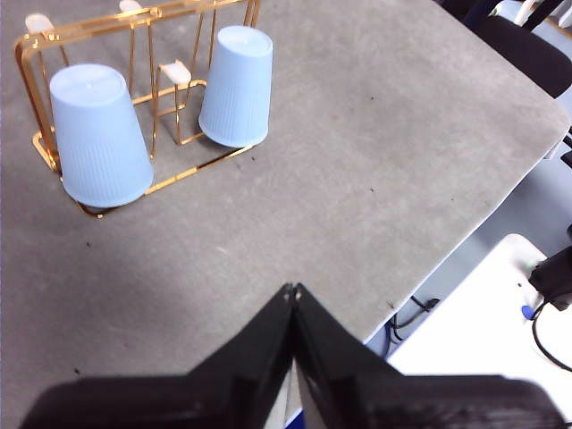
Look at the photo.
Next: overall length of the pale blue cup at (233,118). In cm, please. Return JSON. Answer: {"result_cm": 12.8}
What's the pale blue cup at (233,118)'s width (cm)? Return JSON. Answer: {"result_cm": 6.7}
What depth would a depth sensor at the camera report for the pale blue cup at (233,118) (cm)? Return JSON. Answer: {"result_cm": 44.8}
